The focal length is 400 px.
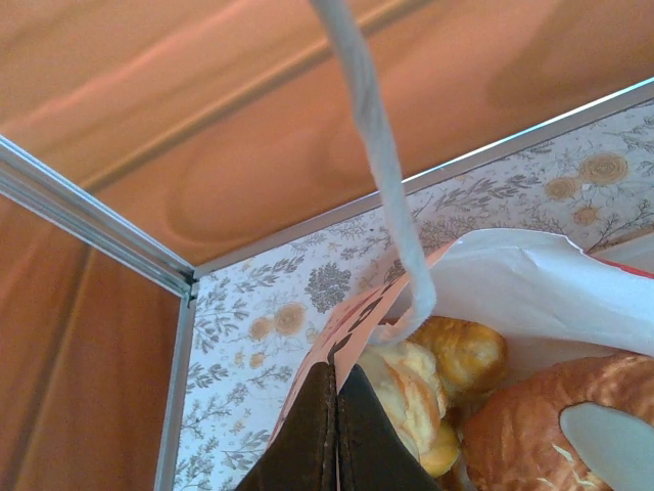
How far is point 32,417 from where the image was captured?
0.39 m

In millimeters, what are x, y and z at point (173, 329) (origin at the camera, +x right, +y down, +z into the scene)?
(-230, 127, 591)

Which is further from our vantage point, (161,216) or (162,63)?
(161,216)

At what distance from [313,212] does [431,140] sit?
183mm

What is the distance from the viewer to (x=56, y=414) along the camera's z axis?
1.337ft

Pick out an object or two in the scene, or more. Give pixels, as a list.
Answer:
- fake bread (465, 353)
- paper bag (510, 281)

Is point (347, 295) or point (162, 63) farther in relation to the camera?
point (347, 295)

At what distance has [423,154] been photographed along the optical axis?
49.0 cm

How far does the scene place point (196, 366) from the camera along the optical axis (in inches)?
19.36

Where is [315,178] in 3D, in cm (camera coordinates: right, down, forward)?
(-1.6, -8.4, 50.8)

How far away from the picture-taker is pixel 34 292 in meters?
0.43

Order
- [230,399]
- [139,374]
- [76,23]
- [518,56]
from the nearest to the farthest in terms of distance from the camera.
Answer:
[76,23] < [518,56] < [230,399] < [139,374]

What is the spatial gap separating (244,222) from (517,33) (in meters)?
0.39

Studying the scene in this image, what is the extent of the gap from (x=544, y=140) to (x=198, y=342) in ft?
1.56

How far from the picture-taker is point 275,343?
45.4cm

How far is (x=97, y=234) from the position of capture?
0.51 metres

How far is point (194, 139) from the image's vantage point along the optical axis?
0.45 metres

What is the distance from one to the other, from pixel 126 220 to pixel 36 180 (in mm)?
113
